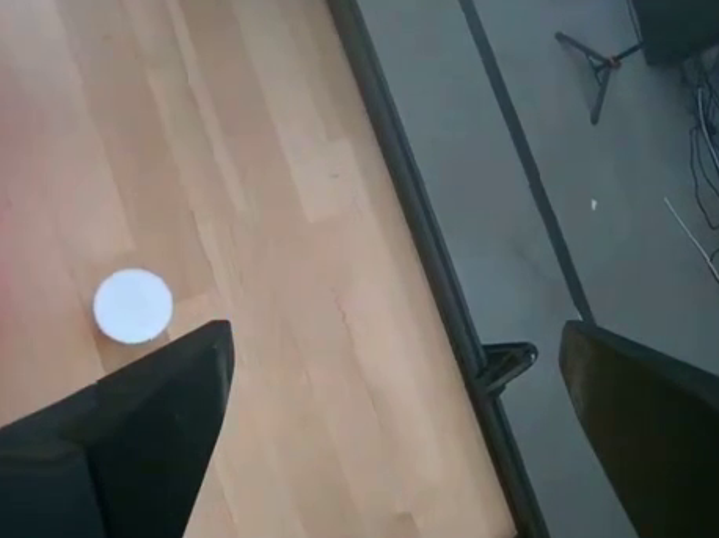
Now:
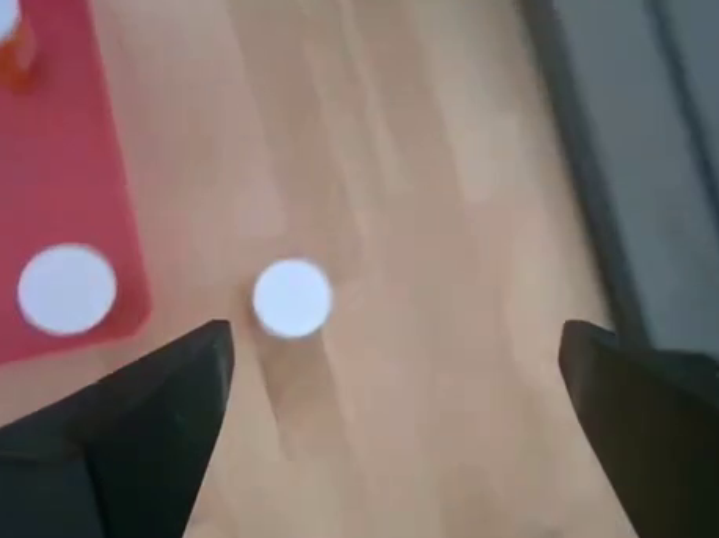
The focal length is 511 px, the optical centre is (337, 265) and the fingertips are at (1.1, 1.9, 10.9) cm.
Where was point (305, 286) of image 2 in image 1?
[147, 292]
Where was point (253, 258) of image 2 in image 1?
[93, 271]
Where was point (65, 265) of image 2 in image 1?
out of view
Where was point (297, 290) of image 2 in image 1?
[139, 297]
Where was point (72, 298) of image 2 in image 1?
out of view
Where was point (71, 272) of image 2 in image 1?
out of view
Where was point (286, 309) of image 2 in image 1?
[128, 316]
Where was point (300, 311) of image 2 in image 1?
[143, 317]
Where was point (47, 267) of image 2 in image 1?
out of view
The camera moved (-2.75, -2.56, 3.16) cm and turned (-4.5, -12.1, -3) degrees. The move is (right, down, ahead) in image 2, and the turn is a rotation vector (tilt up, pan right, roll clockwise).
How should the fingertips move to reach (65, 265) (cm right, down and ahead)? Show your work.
Same point in image 1: out of view, so can't triangulate
Estimated depth ~ 25.9 cm
Right of the camera = (x - centre x) * depth / focal length = (65 - 337) * 25.9 / 511 = -13.8 cm
Down from the camera = (y - centre y) * depth / focal length = (265 - 265) * 25.9 / 511 = 0.0 cm
From the fingertips = (right, down, depth) - fingertips = (-13.8, 0.0, 25.9) - (1.1, 1.9, 10.9) = (-14.9, -1.9, 15.0) cm
If I closed now, would that point be between the fingertips? no
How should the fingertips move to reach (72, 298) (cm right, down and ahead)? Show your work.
Same point in image 1: out of view, so can't triangulate
Estimated depth ~ 25.8 cm
Right of the camera = (x - centre x) * depth / focal length = (72 - 337) * 25.8 / 511 = -13.4 cm
Down from the camera = (y - centre y) * depth / focal length = (298 - 265) * 25.8 / 511 = 1.7 cm
From the fingertips = (right, down, depth) - fingertips = (-13.4, 1.7, 25.8) - (1.1, 1.9, 10.9) = (-14.5, -0.2, 14.9) cm
If I closed now, would that point be between the fingertips? no
